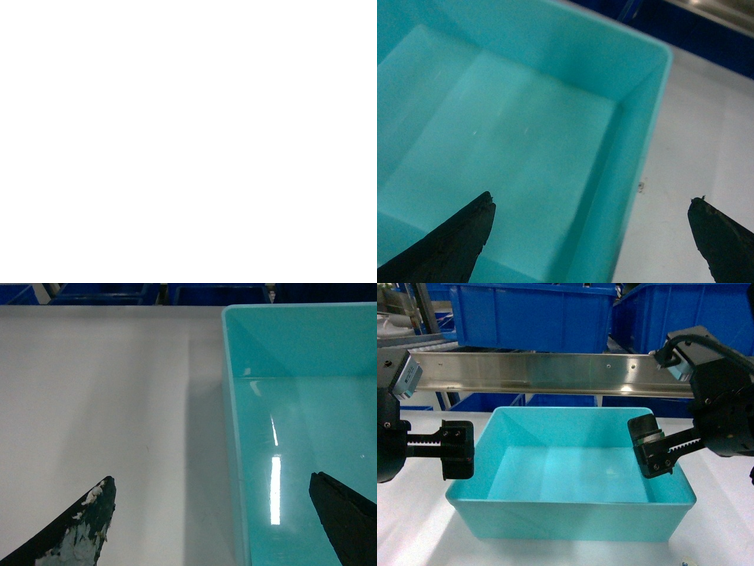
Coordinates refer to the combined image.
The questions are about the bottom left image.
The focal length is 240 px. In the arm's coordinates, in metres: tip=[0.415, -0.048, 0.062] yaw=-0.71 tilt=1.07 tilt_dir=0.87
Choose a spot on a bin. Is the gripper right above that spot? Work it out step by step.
Bin: pixel (275, 478)
Spot straight below the gripper: (207, 529)
Error right in the image ≈ 0.073 m
Error up in the image ≈ 0.048 m
Image right, in the arm's axes = (cos(yaw), sin(yaw)) = (cos(-0.71), sin(-0.71)) = (0.758, -0.652)
Image up, in the arm's axes = (-sin(yaw), cos(yaw)) = (0.652, 0.758)
Move = error right * image right + error up * image up = 0.073 * (0.758, -0.652) + 0.048 * (0.652, 0.758) = (0.087, -0.011) m
Goal = tip + move = (0.415, -0.048) + (0.087, -0.011) = (0.502, -0.059) m
Distance to move = sqrt(0.087^2 + (-0.011)^2) = 0.088 m
Lined up (within 0.02 m)? 0.088 >= 0.02, so no
